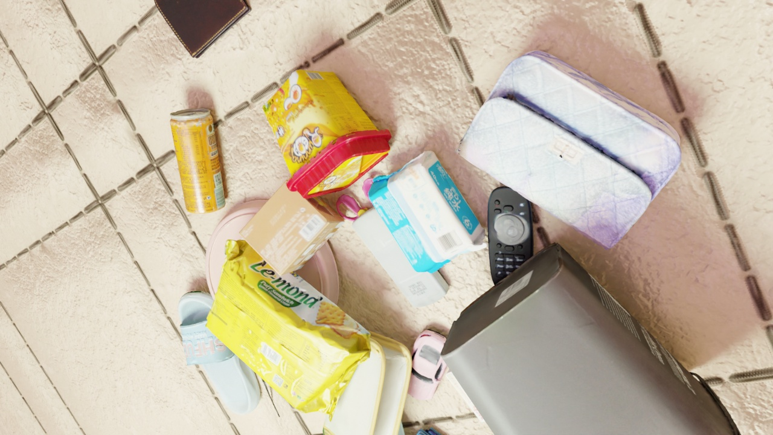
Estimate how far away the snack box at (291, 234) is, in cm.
72.1
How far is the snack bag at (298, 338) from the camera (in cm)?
75.4
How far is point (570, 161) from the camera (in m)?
0.523
